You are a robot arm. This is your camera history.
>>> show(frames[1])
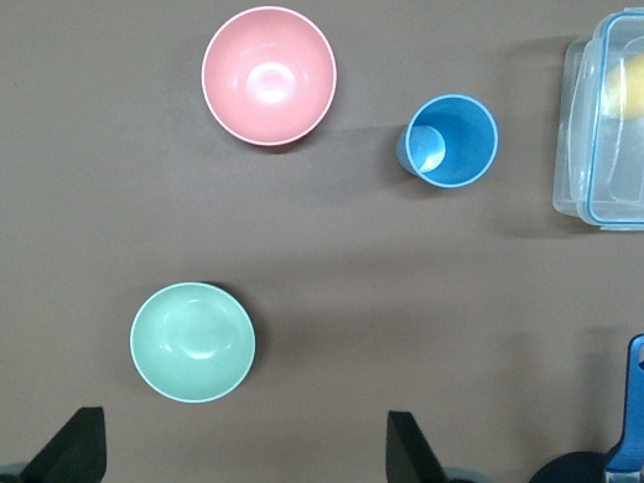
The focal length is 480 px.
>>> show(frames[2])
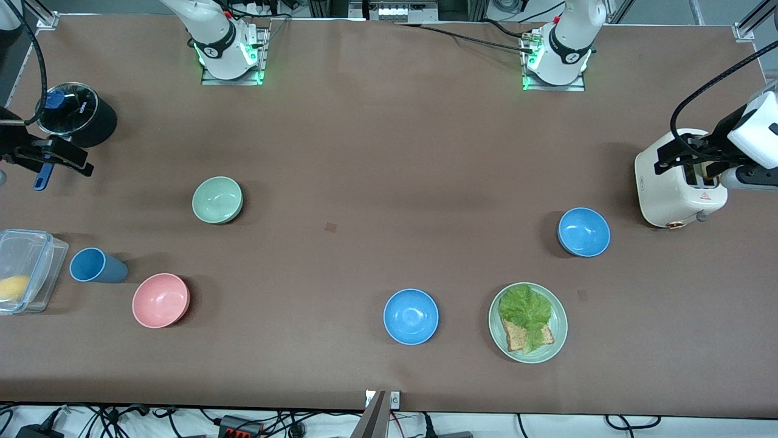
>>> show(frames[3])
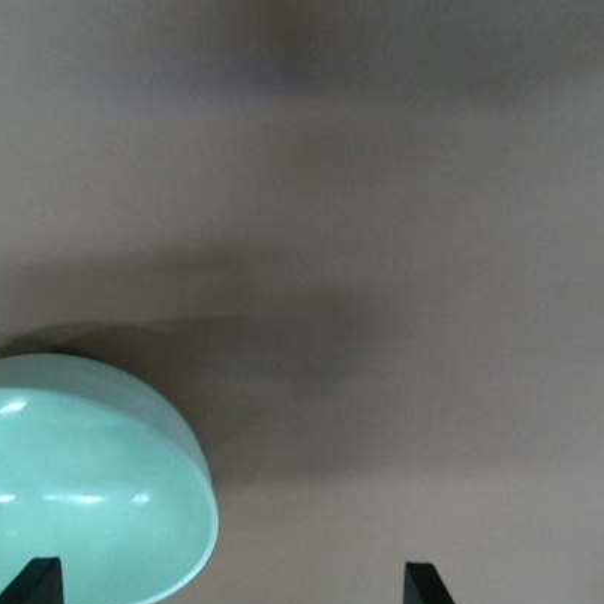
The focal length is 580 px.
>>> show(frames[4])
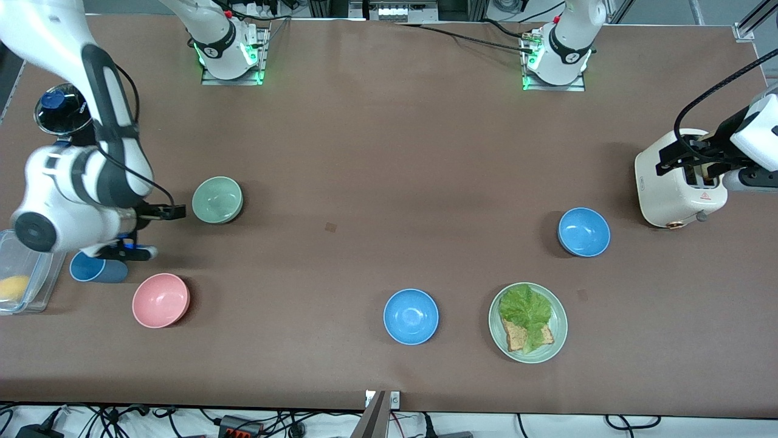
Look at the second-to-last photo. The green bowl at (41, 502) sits 0.154 m from the gripper's fingertips.
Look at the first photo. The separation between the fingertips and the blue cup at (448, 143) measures 0.439 m.
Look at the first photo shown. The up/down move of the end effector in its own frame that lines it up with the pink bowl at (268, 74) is 0.202 m up.
